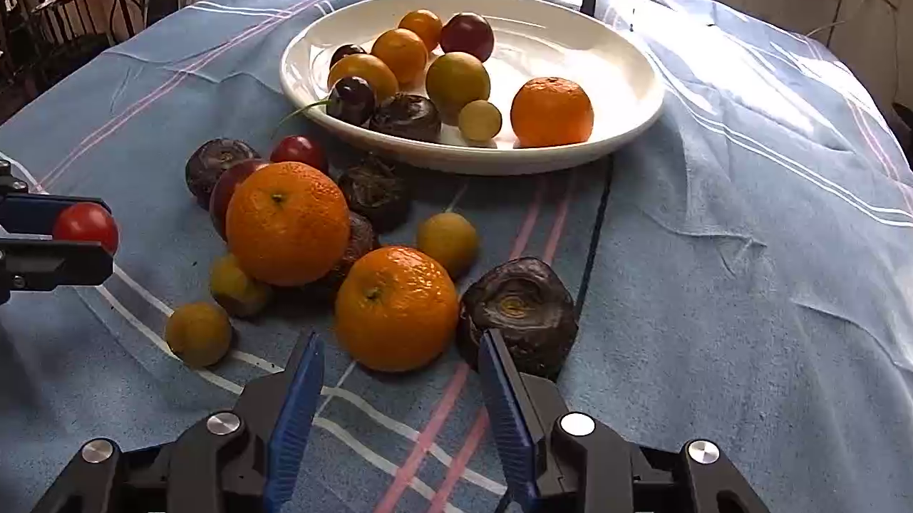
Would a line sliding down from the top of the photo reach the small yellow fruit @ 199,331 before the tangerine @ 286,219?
no

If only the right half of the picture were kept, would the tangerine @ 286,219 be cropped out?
yes

